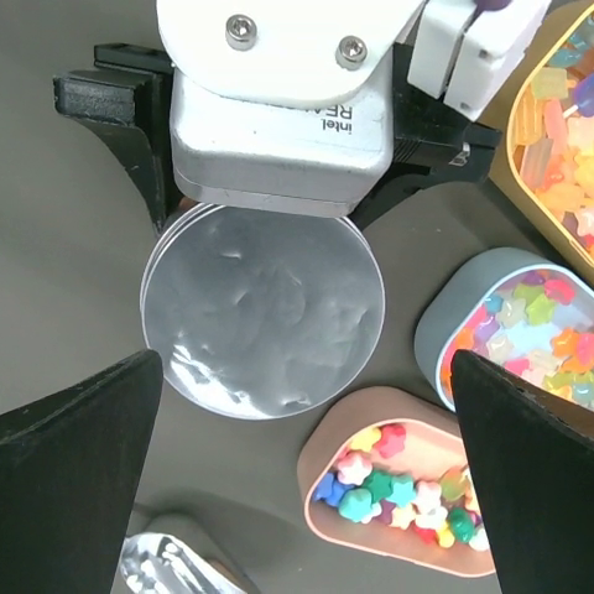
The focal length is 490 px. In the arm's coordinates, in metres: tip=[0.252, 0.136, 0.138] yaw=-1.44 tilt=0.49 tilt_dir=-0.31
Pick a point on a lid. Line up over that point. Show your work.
Lid: at (262, 303)
Going straight down, the gripper lands at: (292, 335)
Gap right in the image ≈ -0.009 m
Gap up in the image ≈ 0.013 m
Image right, in the arm's axes = (cos(yaw), sin(yaw)) = (cos(-1.44), sin(-1.44)) = (0.130, -0.991)
Image up, in the arm's axes = (-sin(yaw), cos(yaw)) = (0.991, 0.130)
Move = gap right × image right + gap up × image up = -0.009 × (0.130, -0.991) + 0.013 × (0.991, 0.130) = (0.012, 0.011) m
Goal = tip + move = (0.252, 0.136) + (0.012, 0.011) = (0.264, 0.147) m
Length of the move = √(0.012² + 0.011²) = 0.016 m
Already lined up (within 0.02 m)? 0.016 < 0.02, so yes
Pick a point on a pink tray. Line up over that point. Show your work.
Pink tray: at (433, 446)
Going straight down, the gripper lands at: (292, 335)
Gap right in the image ≈ 0.119 m
Gap up in the image ≈ -0.155 m
Image right, in the arm's axes = (cos(yaw), sin(yaw)) = (cos(-1.44), sin(-1.44)) = (0.130, -0.991)
Image up, in the arm's axes = (-sin(yaw), cos(yaw)) = (0.991, 0.130)
Move = gap right × image right + gap up × image up = 0.119 × (0.130, -0.991) + (-0.155) × (0.991, 0.130) = (-0.138, -0.138) m
Goal = tip + move = (0.252, 0.136) + (-0.138, -0.138) = (0.114, -0.002) m
Length of the move = √((-0.138)² + (-0.138)²) = 0.195 m
Already lined up (within 0.02 m)? 0.195 ≥ 0.02, so no
